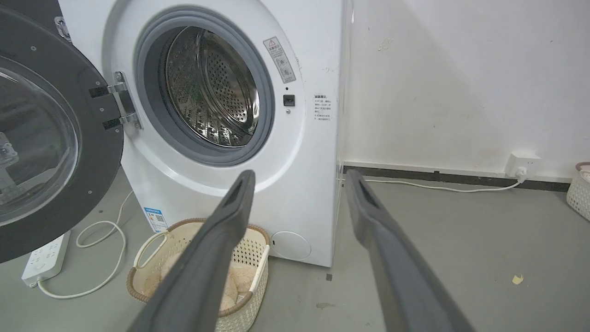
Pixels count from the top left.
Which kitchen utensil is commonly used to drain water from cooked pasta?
A colander
I'd like to know how much farther the spot at pixel (528, 280) is than the door @ (45, 138) from where the camera is.
159mm.
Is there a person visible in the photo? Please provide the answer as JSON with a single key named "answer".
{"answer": "no"}
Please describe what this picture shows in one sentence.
The picture shows a white front-loading washing machine with its round door open, a woven-style basket on the grey floor in front of it, and two dark gripper fingers extending into view from the bottom.
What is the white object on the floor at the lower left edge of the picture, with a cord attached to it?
A power strip
